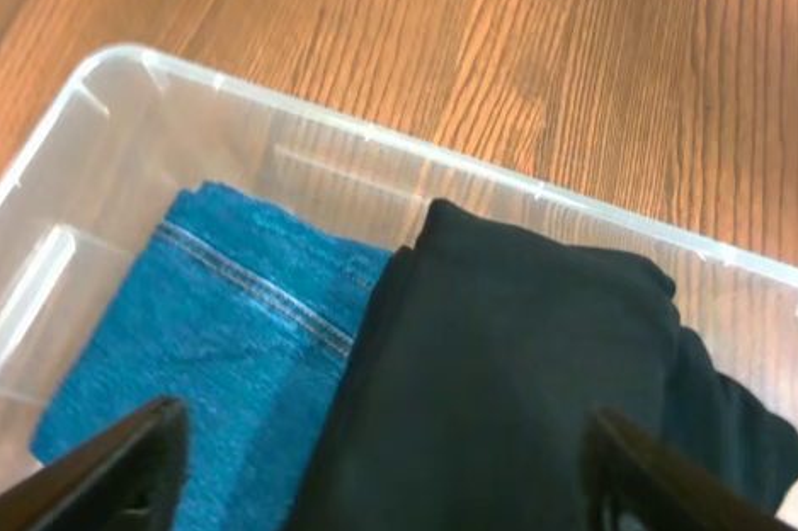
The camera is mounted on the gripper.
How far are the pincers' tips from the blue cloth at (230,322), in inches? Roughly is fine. 8in
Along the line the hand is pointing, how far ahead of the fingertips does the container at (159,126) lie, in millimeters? 229mm
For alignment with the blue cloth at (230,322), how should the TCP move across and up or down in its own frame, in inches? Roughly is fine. 3in to the left, 4in down
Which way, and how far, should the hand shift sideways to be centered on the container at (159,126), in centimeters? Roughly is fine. 12cm to the left
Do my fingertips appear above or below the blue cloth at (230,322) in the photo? below
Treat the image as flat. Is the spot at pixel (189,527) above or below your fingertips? below
